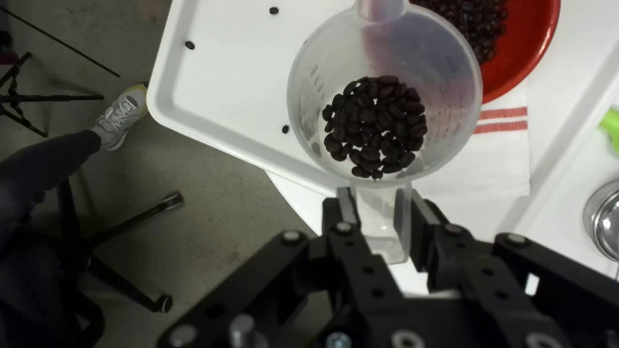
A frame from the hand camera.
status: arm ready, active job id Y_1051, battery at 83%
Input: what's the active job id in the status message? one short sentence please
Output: the active job id is Y_1051.
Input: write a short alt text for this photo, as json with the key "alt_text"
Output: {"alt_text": "a robot gripper holding a clear measuring cup of dark coffee beans above a white tray"}
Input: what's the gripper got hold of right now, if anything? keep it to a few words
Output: a clear measuring cup's handle
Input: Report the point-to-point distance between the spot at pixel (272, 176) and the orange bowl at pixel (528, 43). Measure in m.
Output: 0.30 m
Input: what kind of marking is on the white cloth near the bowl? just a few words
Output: red stripes
